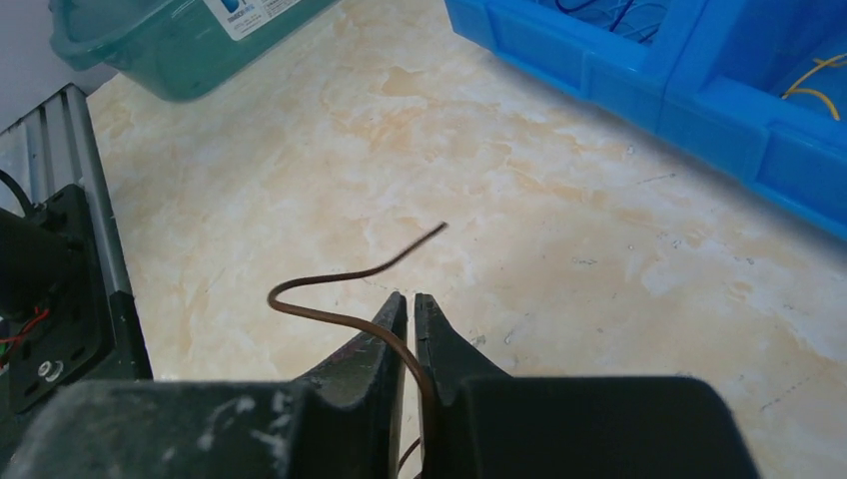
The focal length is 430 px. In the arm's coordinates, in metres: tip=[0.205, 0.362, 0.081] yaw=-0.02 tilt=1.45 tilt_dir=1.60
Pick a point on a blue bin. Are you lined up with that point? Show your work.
Blue bin: at (695, 77)
Where the gripper would land, going straight down: (460, 360)
Error right in the picture ≈ 0.112 m
Error up in the picture ≈ 0.076 m
Picture right, in the arm's axes = (cos(yaw), sin(yaw)) = (cos(-0.02), sin(-0.02)) = (1.000, -0.020)
Picture up, in the arm's axes = (-sin(yaw), cos(yaw)) = (0.020, 1.000)
Move = error right × picture right + error up × picture up = 0.112 × (1.000, -0.020) + 0.076 × (0.020, 1.000) = (0.114, 0.074) m
New position = tip + move = (0.205, 0.362) + (0.114, 0.074) = (0.319, 0.436) m
Distance to move = √(0.114² + 0.074²) = 0.136 m
Lined up (within 0.02 m)? 0.136 ≥ 0.02, so no
